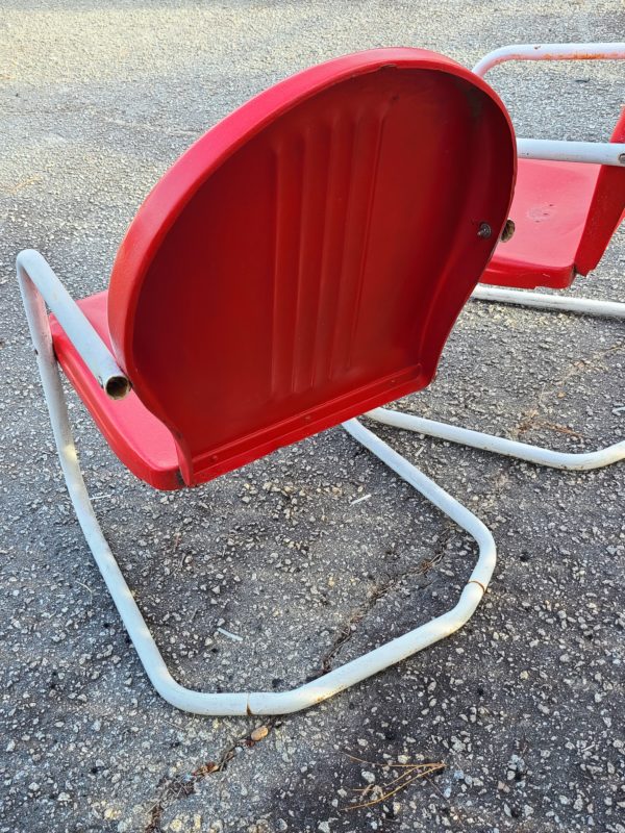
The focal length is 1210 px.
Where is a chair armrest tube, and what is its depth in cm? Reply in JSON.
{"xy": [72, 322], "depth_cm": 154.8}
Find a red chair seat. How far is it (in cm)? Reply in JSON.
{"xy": [123, 412], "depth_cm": 170.4}
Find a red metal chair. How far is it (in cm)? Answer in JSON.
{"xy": [283, 299], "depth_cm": 147.5}
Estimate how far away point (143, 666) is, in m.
1.92
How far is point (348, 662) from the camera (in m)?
1.91
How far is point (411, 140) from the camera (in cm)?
140.9
